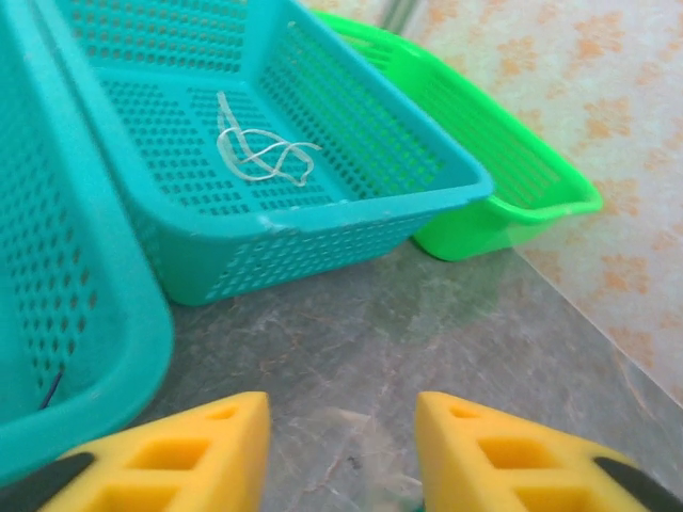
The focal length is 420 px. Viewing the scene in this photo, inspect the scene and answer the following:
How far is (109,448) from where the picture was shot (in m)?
0.067

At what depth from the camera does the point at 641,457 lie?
342 millimetres

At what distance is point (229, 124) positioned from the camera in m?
0.420

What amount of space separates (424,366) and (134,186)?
0.762 ft

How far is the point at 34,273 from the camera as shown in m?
0.185

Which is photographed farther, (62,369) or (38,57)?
(38,57)

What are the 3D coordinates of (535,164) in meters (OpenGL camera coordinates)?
(0.250, 0.116, -0.525)

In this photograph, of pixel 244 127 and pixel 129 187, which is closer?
pixel 129 187

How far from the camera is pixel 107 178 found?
0.522ft

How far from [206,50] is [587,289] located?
54.3 cm

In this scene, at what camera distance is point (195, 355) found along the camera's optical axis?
0.240 m

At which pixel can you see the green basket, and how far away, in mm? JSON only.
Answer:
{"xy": [502, 204], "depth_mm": 330}

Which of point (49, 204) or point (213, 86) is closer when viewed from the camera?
point (49, 204)

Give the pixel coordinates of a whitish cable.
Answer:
[261, 155]

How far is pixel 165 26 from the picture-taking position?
0.408 meters

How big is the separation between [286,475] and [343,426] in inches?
1.82

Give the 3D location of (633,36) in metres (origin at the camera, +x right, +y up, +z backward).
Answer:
(0.329, 0.244, -0.461)

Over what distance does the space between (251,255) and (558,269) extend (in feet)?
1.585

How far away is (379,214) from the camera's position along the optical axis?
223mm
